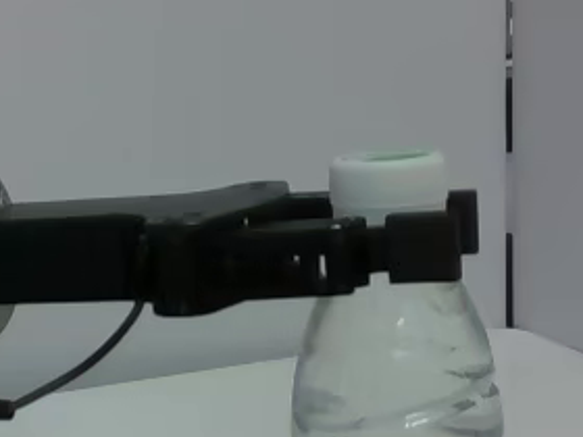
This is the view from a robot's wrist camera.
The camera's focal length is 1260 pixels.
Depth estimate for the spot at pixel [309, 98], please. No need to be exact.
Answer:
79 centimetres
Give me the depth of the spot at pixel [153, 338]. No need to be exact.
Answer:
79 centimetres
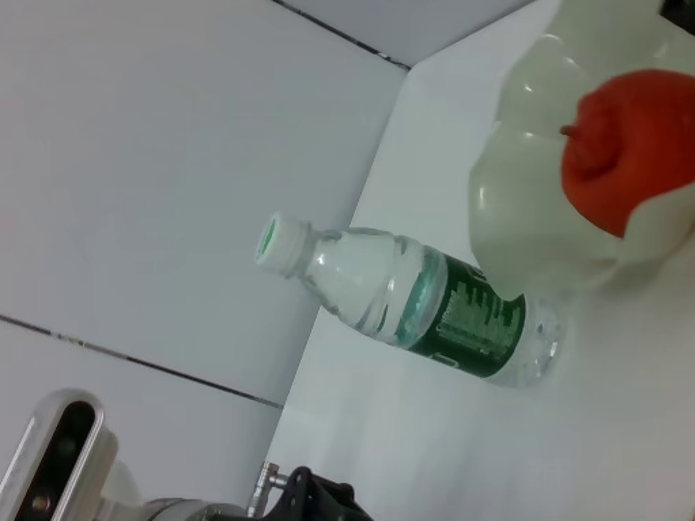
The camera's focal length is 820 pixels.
Depth estimate for the spot at pixel [654, 193], please. No need to be exact.
Answer:
39 centimetres
Give me the depth of the spot at pixel [551, 136]. No need to be exact.
Answer:
51 centimetres
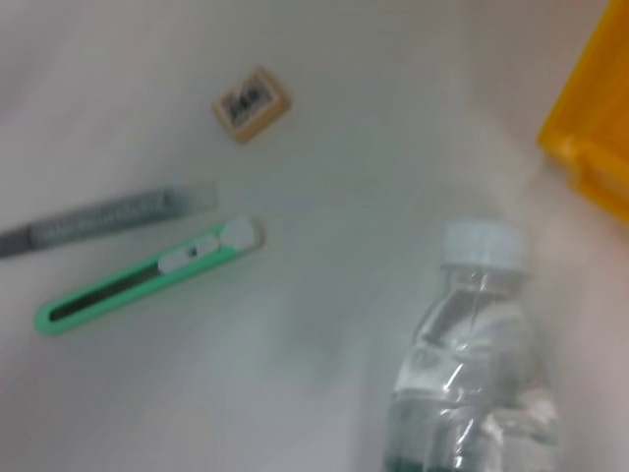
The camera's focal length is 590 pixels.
Depth estimate for the spot at pixel [34, 387], please. No need to be exact.
Answer:
30 centimetres
Give me the depth of the spot at pixel [230, 247]. No need to be exact.
Answer:
27 centimetres
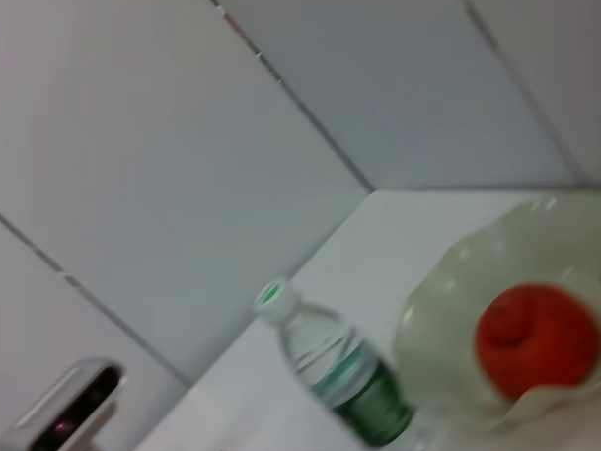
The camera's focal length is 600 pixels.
Depth estimate for the spot at pixel [79, 307], please. No need to be exact.
Answer:
81 centimetres
Give me the depth of the spot at pixel [23, 274]. No need to be exact.
Answer:
78 centimetres
